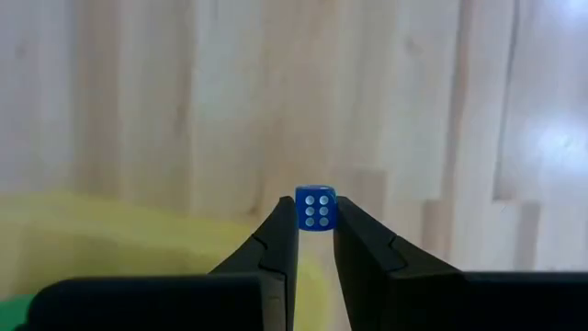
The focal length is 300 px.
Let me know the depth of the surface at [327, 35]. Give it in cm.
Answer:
The estimated depth of the surface at [327, 35] from the camera is 19.8 centimeters.
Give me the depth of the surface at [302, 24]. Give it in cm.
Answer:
Measured from the camera, the surface at [302, 24] is 19.5 centimeters away.
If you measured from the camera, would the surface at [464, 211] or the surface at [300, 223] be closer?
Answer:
Of the surface at [464, 211] and the surface at [300, 223], nearest the camera position is the surface at [300, 223].
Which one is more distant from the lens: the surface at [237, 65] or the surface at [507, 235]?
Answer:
Between the surface at [237, 65] and the surface at [507, 235], the one lying at greater depth is the surface at [507, 235].
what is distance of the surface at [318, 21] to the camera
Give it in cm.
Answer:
Measured from the camera, the surface at [318, 21] is 19.7 centimeters away.
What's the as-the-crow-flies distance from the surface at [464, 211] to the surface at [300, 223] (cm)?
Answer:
The segment joining the surface at [464, 211] and the surface at [300, 223] has a length of 17.5 centimeters.
